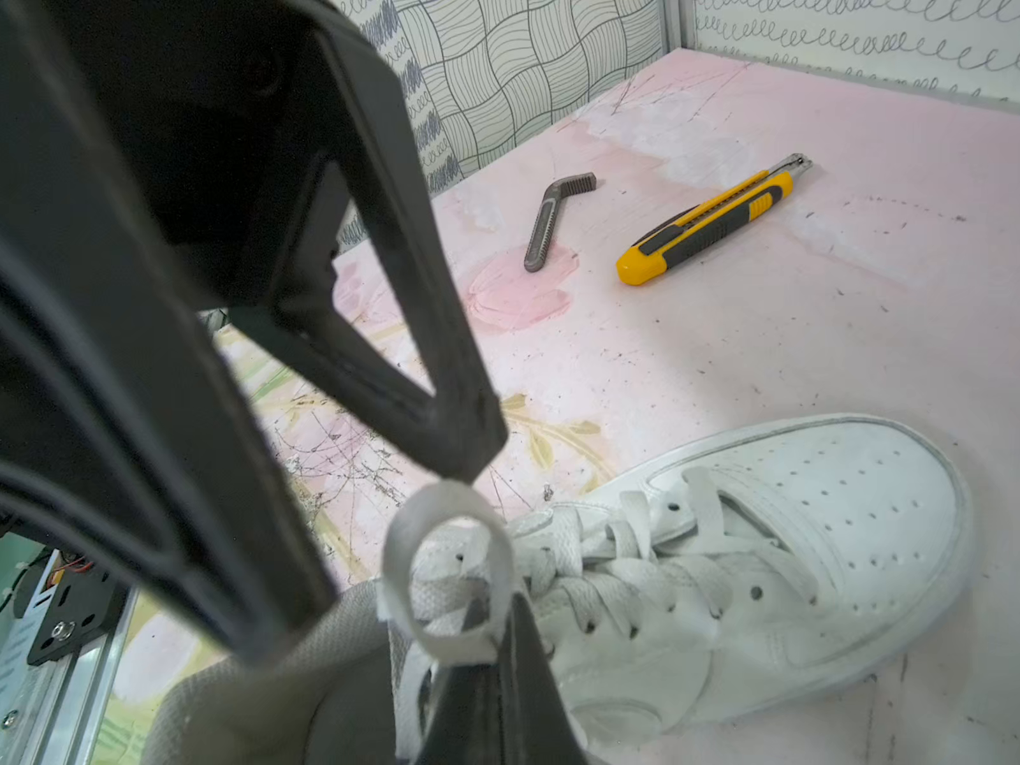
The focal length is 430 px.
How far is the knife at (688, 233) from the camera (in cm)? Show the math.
True size ~ 16.1 cm
Edge pixels: (618, 274), (811, 163)
Size in the image = sqrt((811 - 618)**2 + (274 - 163)**2) = 223 px
Depth = focal length * true size / size in the image = 430 * 16.1 / 223 = 31.0 cm
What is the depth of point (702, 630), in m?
0.12
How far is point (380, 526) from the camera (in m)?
0.28
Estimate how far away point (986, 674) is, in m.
0.15
